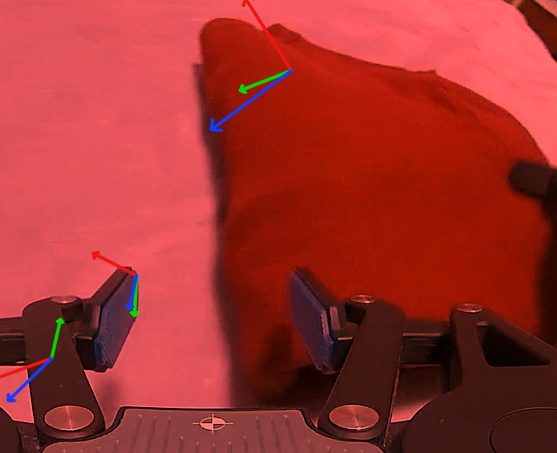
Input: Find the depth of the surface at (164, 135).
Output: 12.0 inches
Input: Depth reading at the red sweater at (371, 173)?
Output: 9.9 inches
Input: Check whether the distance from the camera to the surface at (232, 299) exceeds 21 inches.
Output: no
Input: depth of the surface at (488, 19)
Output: 24.5 inches
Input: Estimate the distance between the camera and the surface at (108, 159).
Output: 11.0 inches
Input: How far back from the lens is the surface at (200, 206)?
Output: 11.0 inches
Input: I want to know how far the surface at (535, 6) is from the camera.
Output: 70.3 inches
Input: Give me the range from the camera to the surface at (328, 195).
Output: 9.4 inches
